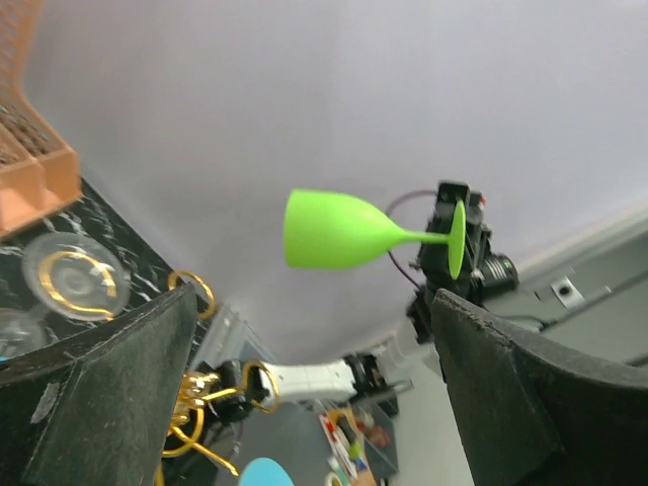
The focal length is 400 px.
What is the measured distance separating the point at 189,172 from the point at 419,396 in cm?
271.7

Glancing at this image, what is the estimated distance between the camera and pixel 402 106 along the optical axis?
2.243ft

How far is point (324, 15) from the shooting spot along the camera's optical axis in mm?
634

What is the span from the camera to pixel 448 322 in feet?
0.424

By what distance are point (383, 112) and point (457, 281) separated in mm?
361

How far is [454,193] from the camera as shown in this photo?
0.528 meters

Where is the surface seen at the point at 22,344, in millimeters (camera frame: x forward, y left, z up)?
(502, 377, -127)

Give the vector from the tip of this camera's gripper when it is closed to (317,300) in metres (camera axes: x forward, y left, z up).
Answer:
(0.734, -0.003, -0.102)

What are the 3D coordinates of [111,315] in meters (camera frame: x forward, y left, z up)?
(0.269, 0.140, -0.047)

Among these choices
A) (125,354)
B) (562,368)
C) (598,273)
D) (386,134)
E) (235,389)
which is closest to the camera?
(562,368)

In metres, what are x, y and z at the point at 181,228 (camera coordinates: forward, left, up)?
(0.829, 0.282, 0.037)

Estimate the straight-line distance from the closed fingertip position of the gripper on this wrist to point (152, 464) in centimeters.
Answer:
7.3

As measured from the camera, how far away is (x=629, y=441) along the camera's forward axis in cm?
5.6

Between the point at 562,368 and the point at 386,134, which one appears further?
the point at 386,134

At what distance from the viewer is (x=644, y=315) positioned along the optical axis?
8.312ft

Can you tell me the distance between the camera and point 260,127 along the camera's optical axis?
723 millimetres

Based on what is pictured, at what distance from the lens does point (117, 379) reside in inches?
3.60

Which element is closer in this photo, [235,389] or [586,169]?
[235,389]

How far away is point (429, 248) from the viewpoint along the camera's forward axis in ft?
1.435

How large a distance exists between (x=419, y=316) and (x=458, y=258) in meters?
0.233

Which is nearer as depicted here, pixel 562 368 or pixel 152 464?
pixel 562 368

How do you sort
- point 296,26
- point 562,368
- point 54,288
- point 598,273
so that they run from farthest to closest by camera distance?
1. point 598,273
2. point 296,26
3. point 54,288
4. point 562,368

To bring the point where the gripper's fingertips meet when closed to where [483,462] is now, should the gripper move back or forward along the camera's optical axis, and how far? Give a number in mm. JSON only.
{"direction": "back", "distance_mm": 48}

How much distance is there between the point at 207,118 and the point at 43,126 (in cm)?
25.8

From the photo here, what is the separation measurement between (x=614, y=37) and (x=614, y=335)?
8.540 ft

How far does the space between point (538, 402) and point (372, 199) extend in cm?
70.2

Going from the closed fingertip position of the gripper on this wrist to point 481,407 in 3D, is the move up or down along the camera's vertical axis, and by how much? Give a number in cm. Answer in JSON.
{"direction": "down", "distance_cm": 2.3}
